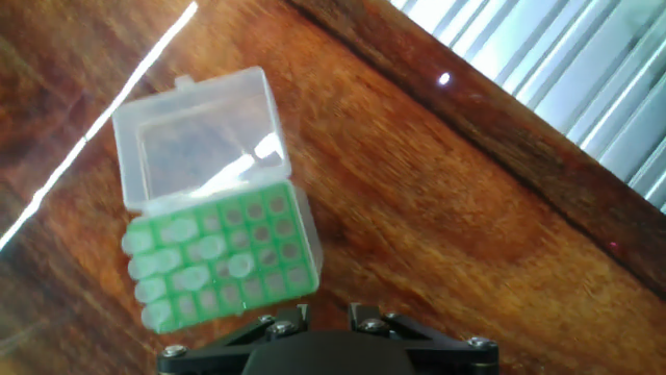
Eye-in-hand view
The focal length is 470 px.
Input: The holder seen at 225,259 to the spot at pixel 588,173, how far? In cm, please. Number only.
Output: 35.5
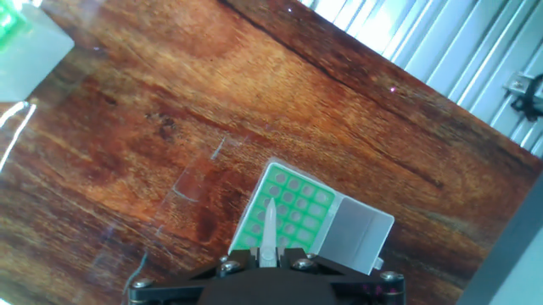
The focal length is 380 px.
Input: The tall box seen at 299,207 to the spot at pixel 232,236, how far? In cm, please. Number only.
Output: 17.9
